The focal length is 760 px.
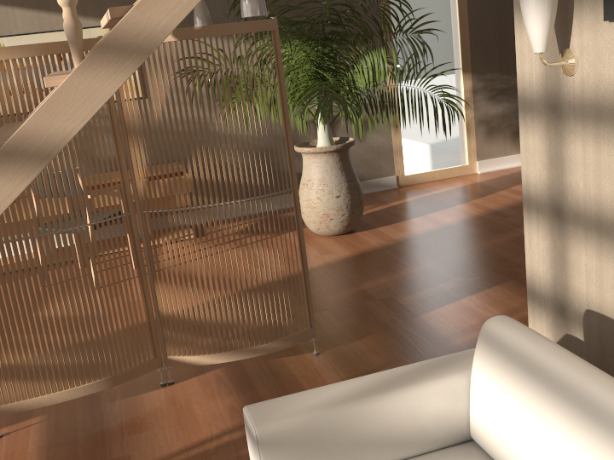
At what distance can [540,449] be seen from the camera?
1793 mm

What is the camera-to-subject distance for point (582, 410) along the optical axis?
167 cm

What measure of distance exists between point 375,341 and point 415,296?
658mm

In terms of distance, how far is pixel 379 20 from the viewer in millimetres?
7020

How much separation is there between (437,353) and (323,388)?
1602mm

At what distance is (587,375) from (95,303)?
2.32 m

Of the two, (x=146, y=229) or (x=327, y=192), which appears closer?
(x=146, y=229)

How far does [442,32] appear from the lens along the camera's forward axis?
7233 millimetres

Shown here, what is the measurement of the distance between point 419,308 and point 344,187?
1.74 meters

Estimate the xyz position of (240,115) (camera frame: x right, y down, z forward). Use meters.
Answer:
(-0.59, -1.03, 6.85)

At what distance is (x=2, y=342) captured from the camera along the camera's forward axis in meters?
3.29

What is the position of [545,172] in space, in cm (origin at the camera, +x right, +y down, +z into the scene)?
(78, -19, 244)

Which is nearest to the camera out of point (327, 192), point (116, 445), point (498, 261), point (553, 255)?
point (553, 255)

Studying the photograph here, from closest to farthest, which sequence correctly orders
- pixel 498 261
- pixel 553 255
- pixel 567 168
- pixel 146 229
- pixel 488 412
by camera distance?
pixel 488 412, pixel 567 168, pixel 553 255, pixel 146 229, pixel 498 261

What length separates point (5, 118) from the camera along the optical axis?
3110 millimetres

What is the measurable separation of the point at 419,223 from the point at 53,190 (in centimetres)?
340

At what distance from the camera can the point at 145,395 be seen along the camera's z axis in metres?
3.60

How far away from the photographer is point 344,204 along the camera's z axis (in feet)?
18.9

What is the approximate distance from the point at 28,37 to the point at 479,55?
4.12 m

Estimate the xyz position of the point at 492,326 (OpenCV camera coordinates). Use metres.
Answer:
(0.52, 0.27, 2.08)

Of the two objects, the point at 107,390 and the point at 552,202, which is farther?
the point at 107,390

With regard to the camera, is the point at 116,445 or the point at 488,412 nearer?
the point at 488,412

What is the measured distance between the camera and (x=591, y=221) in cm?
225
